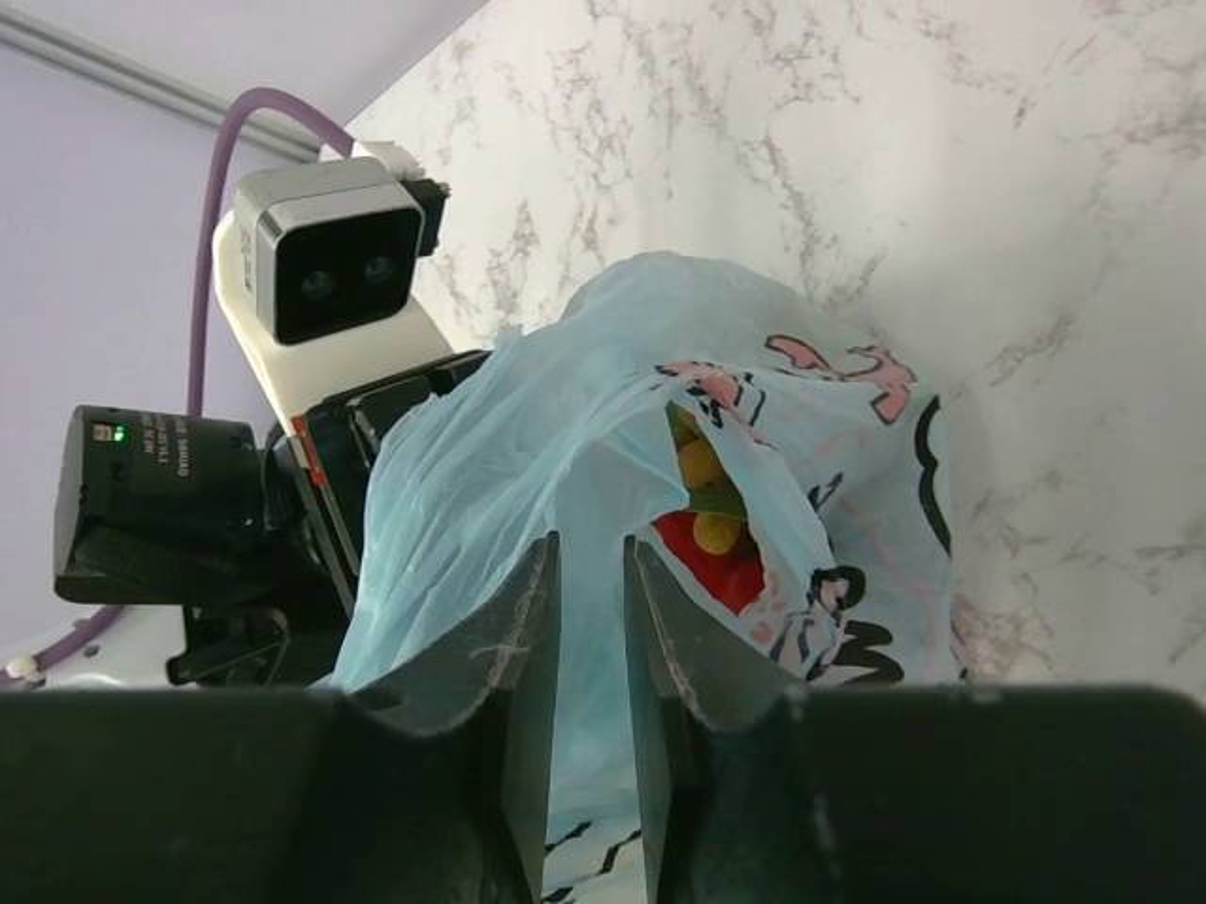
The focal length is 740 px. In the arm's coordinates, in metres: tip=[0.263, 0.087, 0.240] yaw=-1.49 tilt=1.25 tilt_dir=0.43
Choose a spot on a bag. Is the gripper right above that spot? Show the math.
Bag: pixel (651, 349)
Spot straight below the gripper: (589, 556)
Gap right in the picture ≈ -0.002 m
Gap up in the picture ≈ 0.051 m
Picture right, in the arm's axes = (cos(yaw), sin(yaw)) = (cos(-1.49), sin(-1.49)) = (0.081, -0.997)
Picture up, in the arm's axes = (-sin(yaw), cos(yaw)) = (0.997, 0.081)
Move = gap right * picture right + gap up * picture up = -0.002 * (0.081, -0.997) + 0.051 * (0.997, 0.081) = (0.051, 0.006) m
New position = tip + move = (0.263, 0.087) + (0.051, 0.006) = (0.314, 0.093) m
Distance to move = sqrt(0.051^2 + 0.006^2) = 0.051 m
Lined up (within 0.02 m)? 0.051 >= 0.02, so no
